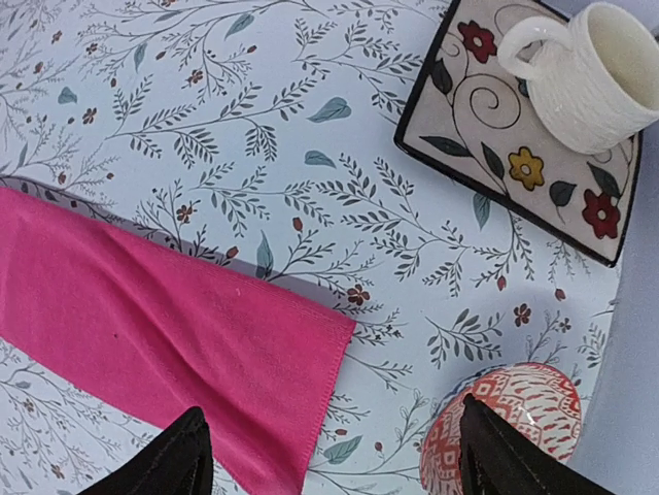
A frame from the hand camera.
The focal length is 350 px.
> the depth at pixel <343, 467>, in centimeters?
23.0
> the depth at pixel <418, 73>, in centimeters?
22.8
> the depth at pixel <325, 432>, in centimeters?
23.2
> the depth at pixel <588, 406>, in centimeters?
22.9
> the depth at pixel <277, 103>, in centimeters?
24.7
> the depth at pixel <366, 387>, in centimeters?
23.4
